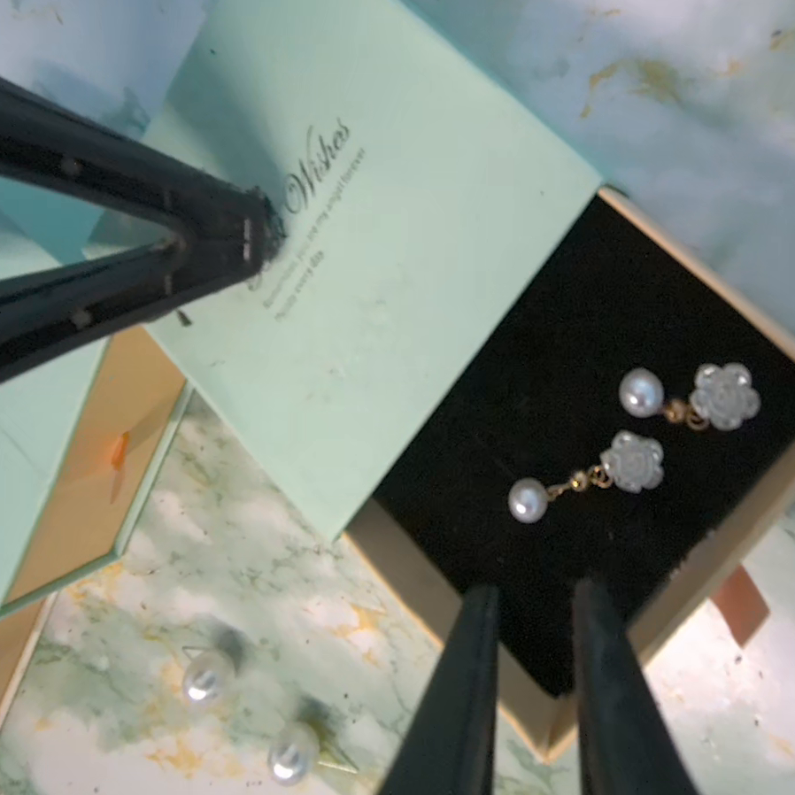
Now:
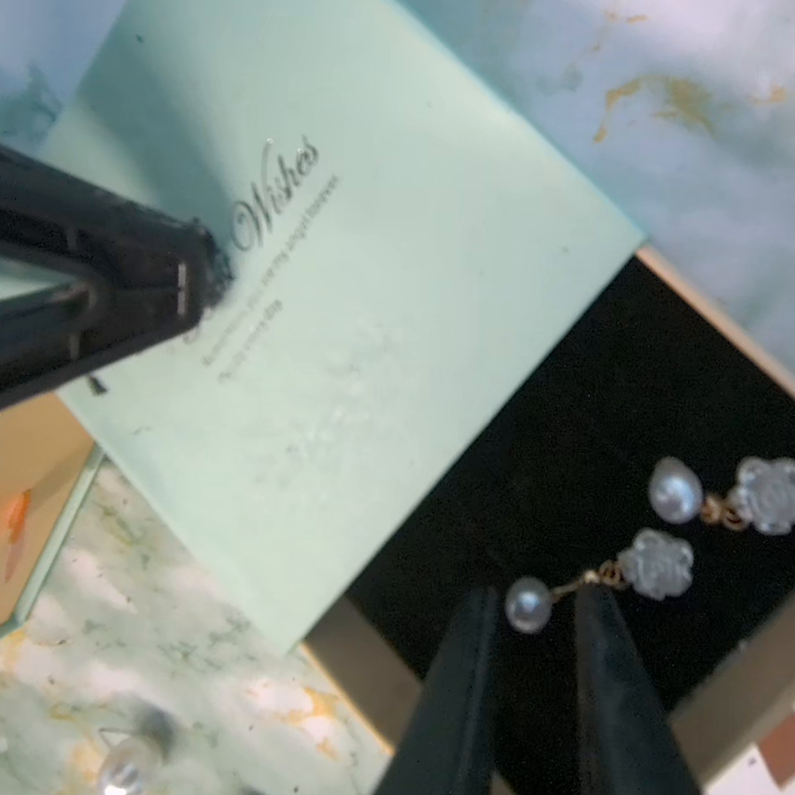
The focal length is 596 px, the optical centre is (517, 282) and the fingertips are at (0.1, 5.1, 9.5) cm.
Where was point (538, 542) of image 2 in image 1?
[536, 450]
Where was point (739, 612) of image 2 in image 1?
[704, 501]
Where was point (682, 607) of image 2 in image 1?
[655, 498]
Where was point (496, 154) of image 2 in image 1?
[488, 124]
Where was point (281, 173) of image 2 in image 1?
[322, 149]
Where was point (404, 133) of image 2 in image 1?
[415, 111]
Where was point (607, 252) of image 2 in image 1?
[574, 193]
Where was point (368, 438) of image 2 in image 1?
[392, 358]
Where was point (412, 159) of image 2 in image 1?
[421, 131]
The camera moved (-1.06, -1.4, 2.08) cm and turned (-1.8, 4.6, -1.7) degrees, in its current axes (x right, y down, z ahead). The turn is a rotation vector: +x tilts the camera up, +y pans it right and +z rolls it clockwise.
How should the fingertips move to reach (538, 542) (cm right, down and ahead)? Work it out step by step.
Match in image 1: (536, 450)
Lens distortion: small
Corrected for the turn = (536, 450) rotated by (1.8, -4.6, 1.7) degrees = (483, 430)
Disparity in y = 430 - 542 = -112 px
Pixels from centre = 430 - 282 = 148 px
Depth = (focal length * move down - pixels from centre * move ahead) / disparity = (596 * (-1.4) - 148 * 2.08) / (-112) = (-834.4 - 307.84) / (-112) = -1142.24 / (-112) = 10.2 cm
Right of the camera: about 0.4 cm
Down from the camera: about 4.2 cm
From the fingertips = (right, down, depth) - fingertips = (0.4, 4.2, 10.2) - (0.1, 5.1, 9.5) = (0.3, -0.9, 0.7) cm
Between the fingers? maybe
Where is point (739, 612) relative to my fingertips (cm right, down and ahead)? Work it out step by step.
Match in image 1: (704, 501)
Lens distortion: small
Corrected for the turn = (704, 501) rotated by (1.8, -4.6, 1.7) degrees = (645, 480)
Disparity in y = 480 - 612 = -132 px
Pixels from centre = 480 - 282 = 198 px
Depth = (focal length * move down - pixels from centre * move ahead) / disparity = (596 * (-1.4) - 198 * 2.08) / (-132) = (-834.4 - 411.84) / (-132) = -1246.24 / (-132) = 9.4 cm
Right of the camera: about 3.5 cm
Down from the camera: about 4.9 cm
From the fingertips = (right, down, depth) - fingertips = (3.5, 4.9, 9.4) - (0.1, 5.1, 9.5) = (3.4, -0.2, -0.1) cm
Between the fingers? maybe
